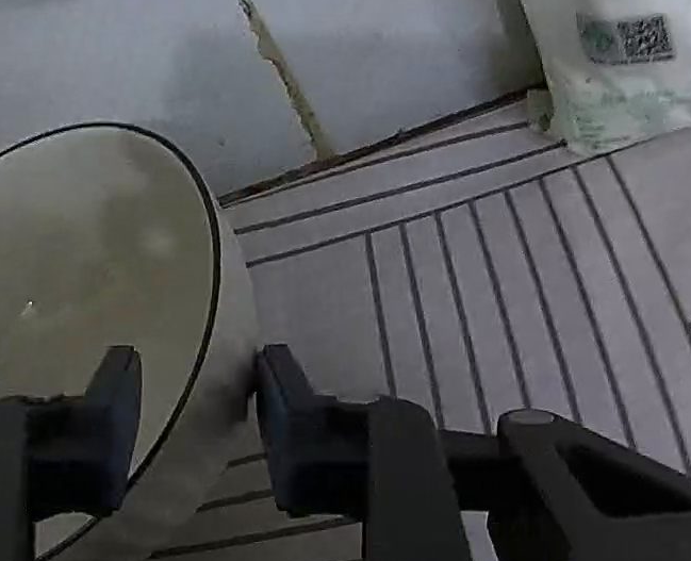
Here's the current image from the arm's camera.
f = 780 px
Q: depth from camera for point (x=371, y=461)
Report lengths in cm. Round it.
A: 9 centimeters.
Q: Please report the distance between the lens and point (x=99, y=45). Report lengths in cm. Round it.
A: 21 centimeters.
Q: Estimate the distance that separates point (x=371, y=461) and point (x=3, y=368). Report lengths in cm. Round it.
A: 13 centimeters.
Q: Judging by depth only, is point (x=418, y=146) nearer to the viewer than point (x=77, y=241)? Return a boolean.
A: False
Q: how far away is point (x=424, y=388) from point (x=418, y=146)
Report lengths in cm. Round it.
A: 8 centimeters.
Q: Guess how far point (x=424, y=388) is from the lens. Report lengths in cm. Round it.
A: 19 centimeters.
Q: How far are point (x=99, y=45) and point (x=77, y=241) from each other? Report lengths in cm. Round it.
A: 6 centimeters.
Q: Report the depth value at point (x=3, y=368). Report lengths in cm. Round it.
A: 18 centimeters.
